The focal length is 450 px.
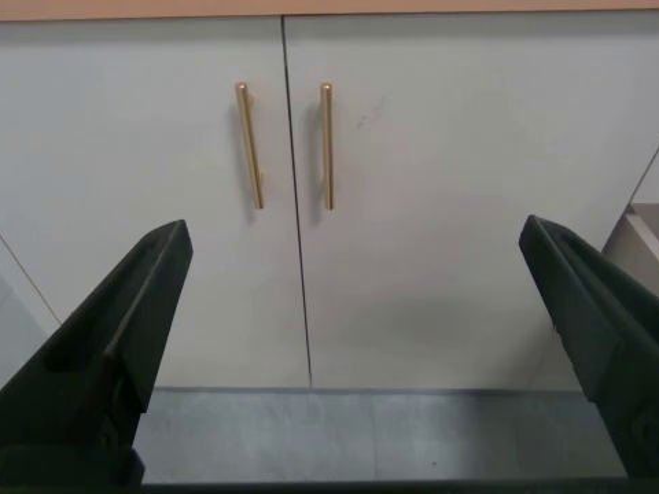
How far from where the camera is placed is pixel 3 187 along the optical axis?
494mm

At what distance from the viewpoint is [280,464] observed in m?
0.845

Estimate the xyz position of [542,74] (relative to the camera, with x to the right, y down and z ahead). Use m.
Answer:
(0.194, -0.157, 0.408)

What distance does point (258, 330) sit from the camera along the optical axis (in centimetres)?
69.1

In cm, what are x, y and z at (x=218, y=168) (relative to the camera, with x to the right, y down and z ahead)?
(-11.9, -8.5, 47.7)

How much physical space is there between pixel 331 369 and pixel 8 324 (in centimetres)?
49.8

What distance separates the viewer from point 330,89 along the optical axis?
0.392 meters

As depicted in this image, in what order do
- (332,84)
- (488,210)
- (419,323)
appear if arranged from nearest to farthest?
(332,84) → (488,210) → (419,323)

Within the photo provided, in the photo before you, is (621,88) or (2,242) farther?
(2,242)

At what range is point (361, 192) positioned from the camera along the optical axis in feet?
1.647

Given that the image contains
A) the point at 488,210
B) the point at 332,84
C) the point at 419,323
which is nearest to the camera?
the point at 332,84

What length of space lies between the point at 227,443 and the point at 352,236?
0.567 m

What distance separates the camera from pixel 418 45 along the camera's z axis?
38.9 centimetres

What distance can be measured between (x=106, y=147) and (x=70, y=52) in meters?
0.097

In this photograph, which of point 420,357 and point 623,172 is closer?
point 623,172

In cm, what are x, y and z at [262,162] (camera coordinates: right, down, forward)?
(-7.1, -9.0, 47.4)

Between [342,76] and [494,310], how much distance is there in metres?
0.425

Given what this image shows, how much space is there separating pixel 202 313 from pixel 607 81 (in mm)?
570

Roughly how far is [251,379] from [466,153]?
555 mm

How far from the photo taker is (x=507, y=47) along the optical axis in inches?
15.37

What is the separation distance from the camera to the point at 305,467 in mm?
840

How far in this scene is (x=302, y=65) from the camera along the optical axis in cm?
39.9

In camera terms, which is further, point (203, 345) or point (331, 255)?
point (203, 345)
